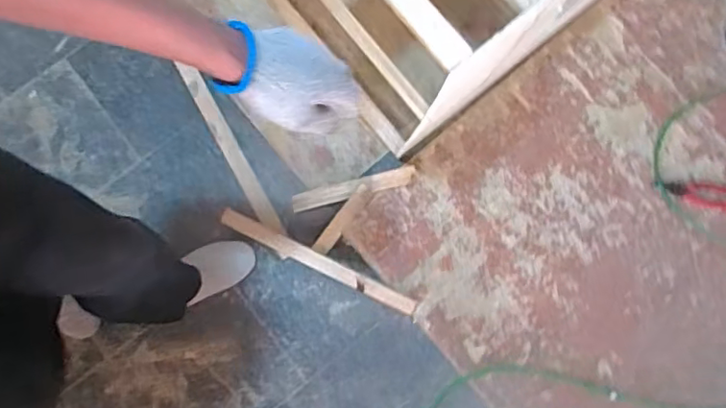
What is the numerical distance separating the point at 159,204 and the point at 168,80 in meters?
0.281

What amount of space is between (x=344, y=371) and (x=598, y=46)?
0.892m

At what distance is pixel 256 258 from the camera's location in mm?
1212

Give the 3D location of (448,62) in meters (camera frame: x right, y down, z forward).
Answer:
(0.101, -0.166, 0.665)

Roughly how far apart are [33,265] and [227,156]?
629 mm

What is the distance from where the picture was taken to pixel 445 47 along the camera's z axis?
67.2 centimetres

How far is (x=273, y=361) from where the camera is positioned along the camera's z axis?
1213mm

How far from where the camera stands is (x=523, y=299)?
121.9cm

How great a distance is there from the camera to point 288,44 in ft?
1.626

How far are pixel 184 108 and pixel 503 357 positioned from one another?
0.865m

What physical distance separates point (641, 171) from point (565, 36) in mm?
340

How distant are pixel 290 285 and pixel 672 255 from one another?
81.5cm

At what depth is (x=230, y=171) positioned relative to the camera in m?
1.231

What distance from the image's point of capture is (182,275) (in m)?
1.097

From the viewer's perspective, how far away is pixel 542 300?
122.1 centimetres

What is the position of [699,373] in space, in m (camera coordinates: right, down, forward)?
(0.690, 0.347, 1.201)

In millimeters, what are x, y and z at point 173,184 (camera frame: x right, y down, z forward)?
(-404, -42, 1223)

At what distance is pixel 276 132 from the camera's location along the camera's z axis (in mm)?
1216
